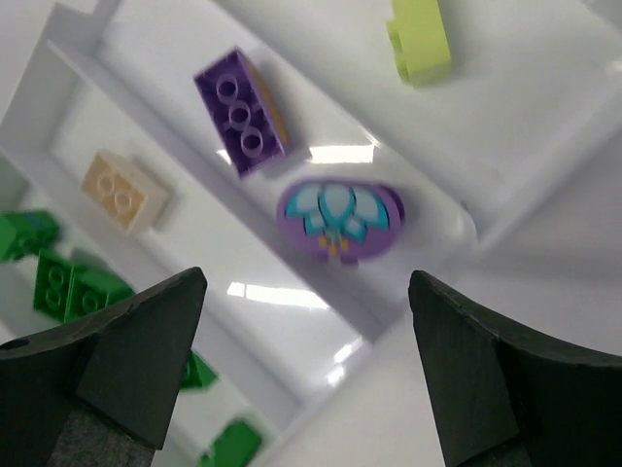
Question: If this photo were rotated 90 degrees clockwise, would the green brick near (26,231) end up nearer the bottom or top?
[A] top [B] bottom
Answer: A

Question: If the green brick near (26,231)'s image x-coordinate (increasing rightward) were mistakenly reported using the purple brick near (249,124)'s, would the value be too small or too large?
[A] too large [B] too small
Answer: A

Question: To stretch a string straight from the camera to one object, which needs the shorter string, the yellow-green brick near (415,29) or the green brick near (26,231)?
[A] the green brick [B] the yellow-green brick
Answer: B

Question: Which direction, left or right as seen in the image, should the yellow-green brick near (415,29) be nudged to get it closer to the purple brick near (249,124)?
[A] right [B] left
Answer: B

Question: To drag a selection box from the center of the purple brick near (249,124) to the center of the green brick near (26,231) in top-origin pixel coordinates, would the y displacement be negative or positive?
[A] negative [B] positive
Answer: B

Question: To retreat from the yellow-green brick near (415,29), should a gripper at the image's centre head right or left in the picture?
[A] left [B] right
Answer: A

